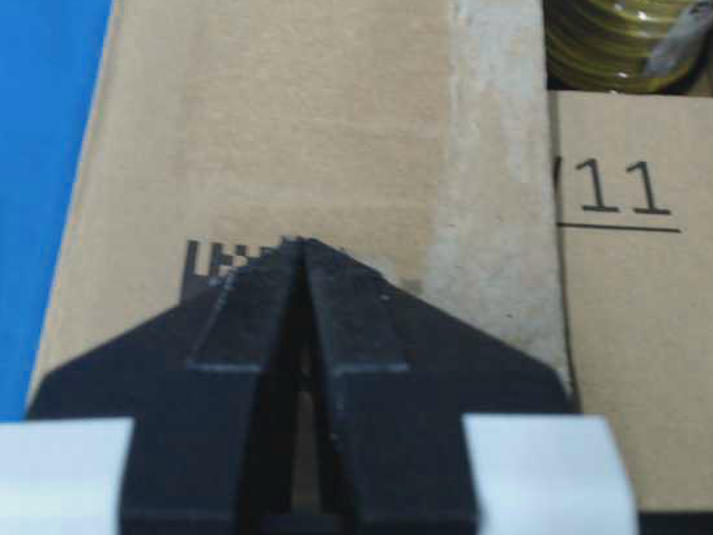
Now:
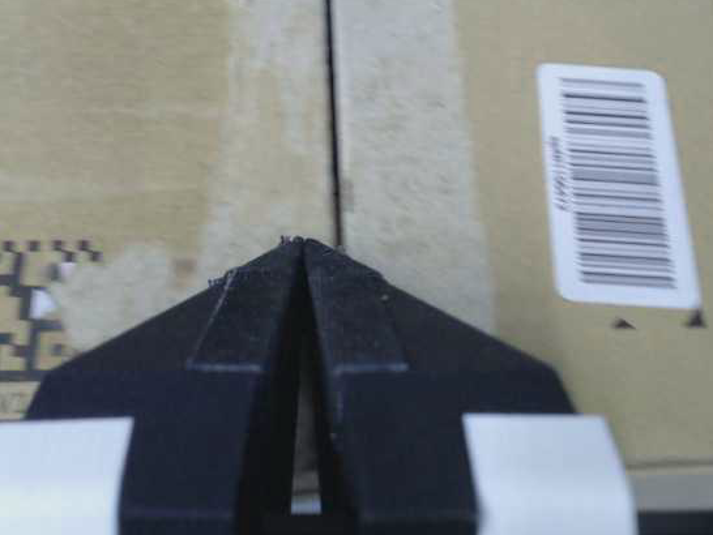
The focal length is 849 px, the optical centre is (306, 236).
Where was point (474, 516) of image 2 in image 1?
on the gripper
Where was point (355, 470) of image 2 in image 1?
on the gripper
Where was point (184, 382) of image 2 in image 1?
on the gripper
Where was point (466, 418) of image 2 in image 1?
on the gripper
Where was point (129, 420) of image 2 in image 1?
on the gripper
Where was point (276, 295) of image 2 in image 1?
on the gripper
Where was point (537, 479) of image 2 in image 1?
on the gripper
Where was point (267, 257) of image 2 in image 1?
on the gripper
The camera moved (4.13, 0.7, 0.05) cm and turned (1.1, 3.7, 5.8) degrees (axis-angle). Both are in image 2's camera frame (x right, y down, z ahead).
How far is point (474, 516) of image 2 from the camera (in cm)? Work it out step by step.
In image 1: it moves with the camera, so can't triangulate
Estimated depth ≈ 7.8 cm
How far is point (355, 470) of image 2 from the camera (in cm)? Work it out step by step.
In image 1: it moves with the camera, so can't triangulate
Estimated depth ≈ 8.0 cm
